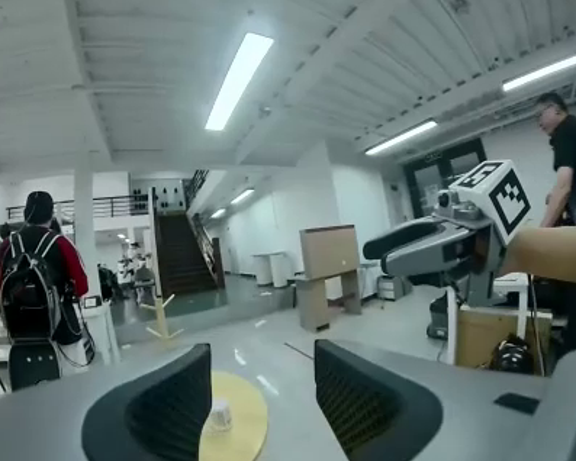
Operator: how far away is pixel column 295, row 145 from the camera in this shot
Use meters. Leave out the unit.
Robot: 4.004
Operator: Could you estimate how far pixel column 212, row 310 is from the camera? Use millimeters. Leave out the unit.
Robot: 3282
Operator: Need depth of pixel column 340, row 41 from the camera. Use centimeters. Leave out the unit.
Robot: 158.9
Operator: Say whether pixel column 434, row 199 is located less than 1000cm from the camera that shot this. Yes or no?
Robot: Yes.
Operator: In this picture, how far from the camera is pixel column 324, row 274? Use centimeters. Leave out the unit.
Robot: 278.9
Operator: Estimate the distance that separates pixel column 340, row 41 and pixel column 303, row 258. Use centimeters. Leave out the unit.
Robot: 236.4
